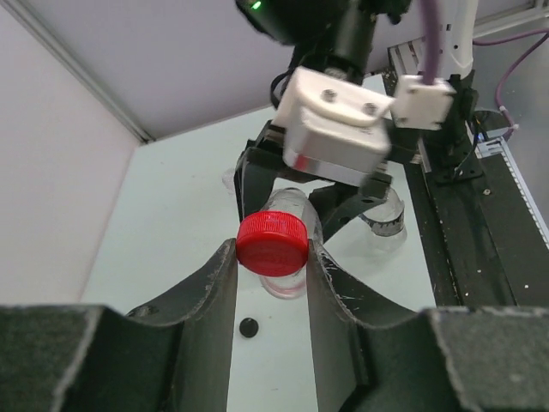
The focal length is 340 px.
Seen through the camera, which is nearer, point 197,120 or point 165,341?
point 165,341

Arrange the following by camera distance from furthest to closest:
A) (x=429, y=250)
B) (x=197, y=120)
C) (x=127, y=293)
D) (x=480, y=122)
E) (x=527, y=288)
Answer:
(x=197, y=120), (x=127, y=293), (x=480, y=122), (x=429, y=250), (x=527, y=288)

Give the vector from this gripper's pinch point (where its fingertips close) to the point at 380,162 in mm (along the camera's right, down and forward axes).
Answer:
(49, -39, 5)

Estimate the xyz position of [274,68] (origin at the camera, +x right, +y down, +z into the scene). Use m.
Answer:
(-0.009, -0.353, 0.840)

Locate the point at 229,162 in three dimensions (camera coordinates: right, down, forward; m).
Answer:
(-0.112, -0.107, 0.786)

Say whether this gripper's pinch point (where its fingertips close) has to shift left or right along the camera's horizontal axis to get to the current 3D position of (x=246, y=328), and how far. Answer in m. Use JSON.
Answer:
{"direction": "left", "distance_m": 0.047}

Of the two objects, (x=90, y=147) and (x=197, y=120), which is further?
(x=197, y=120)

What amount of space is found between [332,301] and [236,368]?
0.49m

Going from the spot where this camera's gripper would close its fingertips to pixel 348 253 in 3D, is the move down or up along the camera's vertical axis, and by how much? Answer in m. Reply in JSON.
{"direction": "down", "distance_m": 0.056}

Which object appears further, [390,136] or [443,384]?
[390,136]

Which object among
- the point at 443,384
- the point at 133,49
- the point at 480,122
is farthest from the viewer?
the point at 133,49

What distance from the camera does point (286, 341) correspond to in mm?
510

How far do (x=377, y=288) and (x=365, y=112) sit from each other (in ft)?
1.32

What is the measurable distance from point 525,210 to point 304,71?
47.1cm

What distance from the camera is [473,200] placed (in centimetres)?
51.5

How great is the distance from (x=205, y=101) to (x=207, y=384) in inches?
36.91

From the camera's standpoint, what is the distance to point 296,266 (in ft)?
0.48

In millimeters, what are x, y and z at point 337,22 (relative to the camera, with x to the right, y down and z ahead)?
(40, -124, 223)

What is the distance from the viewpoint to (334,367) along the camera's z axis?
7.3cm

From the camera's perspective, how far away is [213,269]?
11.0 centimetres

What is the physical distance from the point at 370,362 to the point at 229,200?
679mm

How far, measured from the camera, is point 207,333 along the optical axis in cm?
7.3

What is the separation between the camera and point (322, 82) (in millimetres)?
158

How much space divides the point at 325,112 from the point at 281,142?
0.06 metres

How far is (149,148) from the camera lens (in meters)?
0.96

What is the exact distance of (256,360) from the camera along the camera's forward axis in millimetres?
512

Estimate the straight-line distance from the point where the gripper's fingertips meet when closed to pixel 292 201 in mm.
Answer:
99
